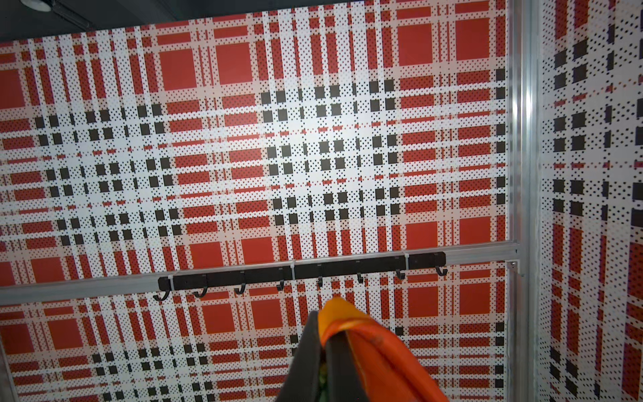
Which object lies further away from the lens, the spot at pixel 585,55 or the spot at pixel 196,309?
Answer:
spot at pixel 196,309
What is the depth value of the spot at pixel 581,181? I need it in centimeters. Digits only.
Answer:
36.6
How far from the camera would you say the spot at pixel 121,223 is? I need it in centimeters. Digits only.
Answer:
49.1
